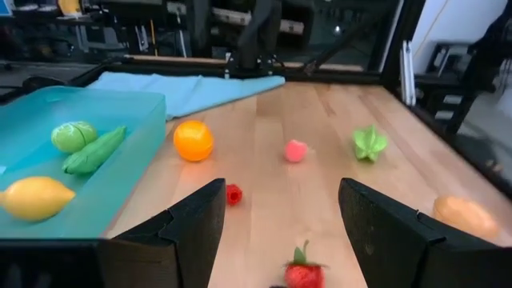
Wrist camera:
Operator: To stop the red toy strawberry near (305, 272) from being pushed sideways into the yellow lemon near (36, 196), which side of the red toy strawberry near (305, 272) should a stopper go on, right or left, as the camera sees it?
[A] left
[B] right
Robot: A
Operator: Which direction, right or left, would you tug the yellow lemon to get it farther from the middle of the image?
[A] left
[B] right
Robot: A
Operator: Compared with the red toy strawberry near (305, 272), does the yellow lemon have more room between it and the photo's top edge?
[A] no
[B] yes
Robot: A
